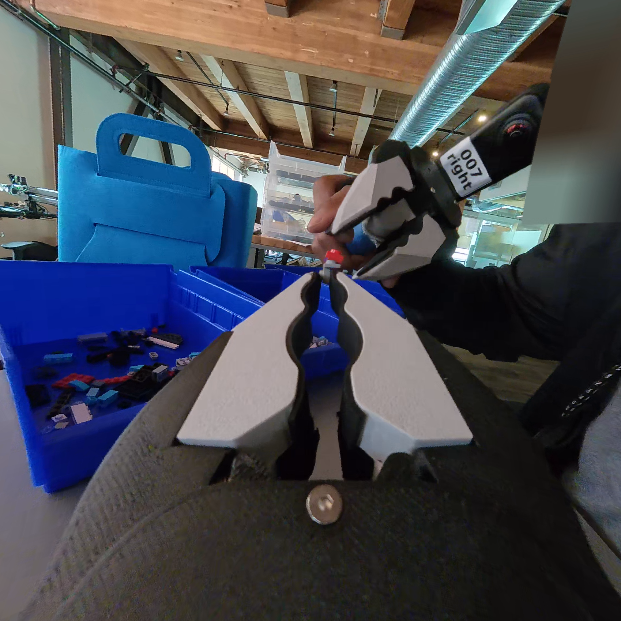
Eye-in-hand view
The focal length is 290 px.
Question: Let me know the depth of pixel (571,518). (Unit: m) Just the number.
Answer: 0.050

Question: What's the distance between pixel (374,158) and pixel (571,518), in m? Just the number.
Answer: 0.190

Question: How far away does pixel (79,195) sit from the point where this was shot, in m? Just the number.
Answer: 0.521

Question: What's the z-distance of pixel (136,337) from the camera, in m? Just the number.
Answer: 0.428

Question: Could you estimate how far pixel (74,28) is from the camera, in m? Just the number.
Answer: 3.516

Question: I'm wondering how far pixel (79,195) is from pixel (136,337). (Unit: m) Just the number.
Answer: 0.294

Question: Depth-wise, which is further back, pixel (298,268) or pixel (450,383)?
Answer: pixel (298,268)

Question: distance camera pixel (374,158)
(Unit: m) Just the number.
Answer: 0.185

